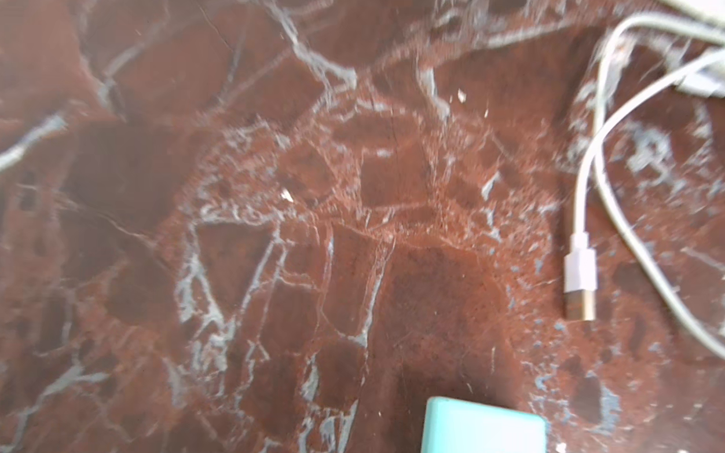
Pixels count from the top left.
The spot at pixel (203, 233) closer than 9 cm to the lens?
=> Nope
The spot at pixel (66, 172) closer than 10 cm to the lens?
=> Nope
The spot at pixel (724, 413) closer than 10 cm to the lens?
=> Nope
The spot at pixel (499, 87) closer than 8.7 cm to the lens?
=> Nope
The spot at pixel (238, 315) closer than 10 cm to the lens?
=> Nope
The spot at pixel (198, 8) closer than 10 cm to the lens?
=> Nope
